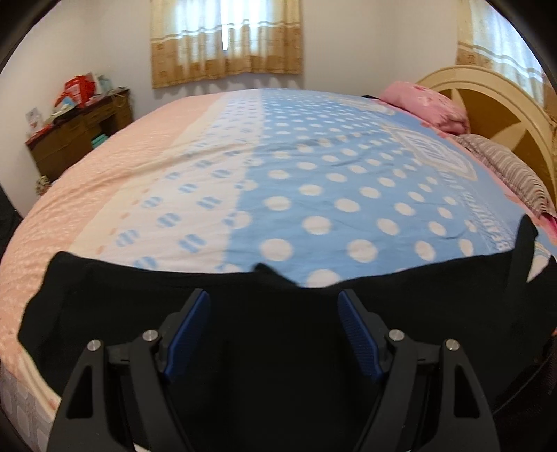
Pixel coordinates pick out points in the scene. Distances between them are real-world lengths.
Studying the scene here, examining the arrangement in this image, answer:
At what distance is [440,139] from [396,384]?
3.049ft

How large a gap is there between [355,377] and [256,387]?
66 mm

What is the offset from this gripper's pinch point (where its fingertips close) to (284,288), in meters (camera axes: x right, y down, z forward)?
(0.010, 0.004, 0.028)

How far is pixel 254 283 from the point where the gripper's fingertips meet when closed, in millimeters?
34

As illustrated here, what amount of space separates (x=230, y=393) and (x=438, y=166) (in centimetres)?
57.8

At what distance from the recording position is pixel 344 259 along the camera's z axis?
0.20 meters

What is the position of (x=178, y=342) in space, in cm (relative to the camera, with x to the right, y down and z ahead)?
(-3.7, 4.1, 7.1)

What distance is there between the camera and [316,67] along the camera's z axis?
5.232 ft

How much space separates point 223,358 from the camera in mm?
124

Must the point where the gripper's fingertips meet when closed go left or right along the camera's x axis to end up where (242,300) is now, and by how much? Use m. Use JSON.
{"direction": "left", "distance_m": 0.022}

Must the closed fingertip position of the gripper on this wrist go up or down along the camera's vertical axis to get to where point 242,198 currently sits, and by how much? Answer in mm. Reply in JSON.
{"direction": "up", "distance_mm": 84}

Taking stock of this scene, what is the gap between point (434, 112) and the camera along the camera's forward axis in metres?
0.72

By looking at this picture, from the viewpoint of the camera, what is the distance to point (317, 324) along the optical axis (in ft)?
0.46

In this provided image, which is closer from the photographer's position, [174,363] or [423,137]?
[174,363]

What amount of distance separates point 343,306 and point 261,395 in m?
0.08

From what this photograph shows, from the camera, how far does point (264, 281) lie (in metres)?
0.16

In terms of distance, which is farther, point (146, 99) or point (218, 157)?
point (146, 99)

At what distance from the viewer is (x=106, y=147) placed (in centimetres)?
47.9

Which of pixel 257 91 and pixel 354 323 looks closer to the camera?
pixel 354 323

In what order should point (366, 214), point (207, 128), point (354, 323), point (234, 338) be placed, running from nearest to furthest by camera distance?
point (354, 323), point (234, 338), point (366, 214), point (207, 128)

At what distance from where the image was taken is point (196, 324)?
0.305ft

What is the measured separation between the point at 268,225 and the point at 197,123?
48.7 cm

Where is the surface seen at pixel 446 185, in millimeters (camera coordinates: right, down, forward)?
(357, -107, 320)

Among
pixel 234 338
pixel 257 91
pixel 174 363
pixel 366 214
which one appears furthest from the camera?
pixel 257 91

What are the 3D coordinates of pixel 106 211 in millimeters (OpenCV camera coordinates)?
(-246, -38, 245)

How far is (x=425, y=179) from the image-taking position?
0.33m

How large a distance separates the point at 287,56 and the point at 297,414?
2305 mm
